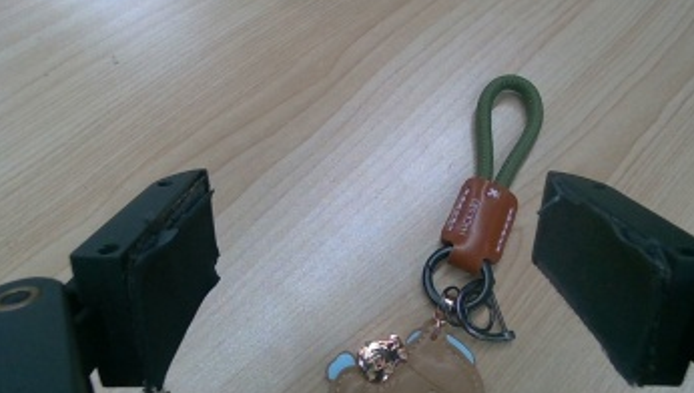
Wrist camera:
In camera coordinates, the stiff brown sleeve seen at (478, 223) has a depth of 7.1 inches.
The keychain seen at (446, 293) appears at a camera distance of 6.9 inches.
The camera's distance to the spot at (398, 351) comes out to 6.5 inches.
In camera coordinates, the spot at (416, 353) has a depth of 6.5 inches.
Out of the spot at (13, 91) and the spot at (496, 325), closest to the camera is the spot at (496, 325).
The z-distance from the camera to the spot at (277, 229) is 7.6 inches.
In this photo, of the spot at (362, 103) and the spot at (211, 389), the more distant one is the spot at (362, 103).
